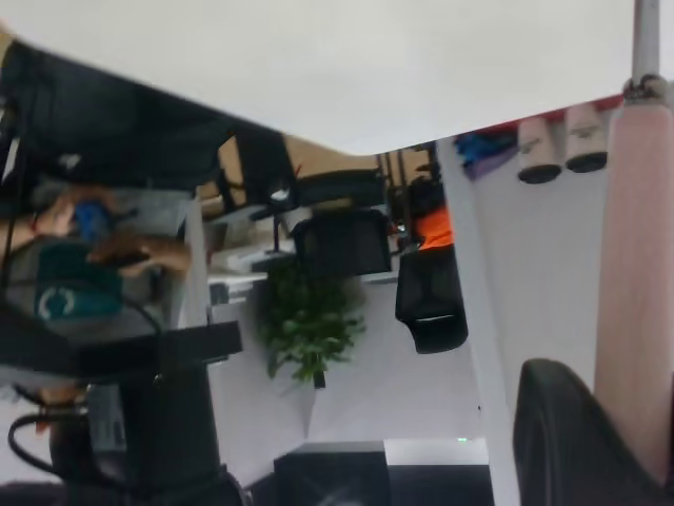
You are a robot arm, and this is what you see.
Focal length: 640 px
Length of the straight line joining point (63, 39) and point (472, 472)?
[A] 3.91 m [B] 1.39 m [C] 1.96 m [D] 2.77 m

A

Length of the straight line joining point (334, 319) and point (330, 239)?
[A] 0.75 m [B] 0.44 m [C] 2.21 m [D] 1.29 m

D

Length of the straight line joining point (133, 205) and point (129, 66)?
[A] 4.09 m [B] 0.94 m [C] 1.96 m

B

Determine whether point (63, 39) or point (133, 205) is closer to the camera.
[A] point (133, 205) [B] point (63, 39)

B

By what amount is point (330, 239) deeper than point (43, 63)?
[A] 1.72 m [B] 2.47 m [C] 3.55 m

A

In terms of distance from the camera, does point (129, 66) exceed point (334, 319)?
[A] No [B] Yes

A

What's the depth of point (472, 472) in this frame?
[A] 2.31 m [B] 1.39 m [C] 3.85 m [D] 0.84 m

C

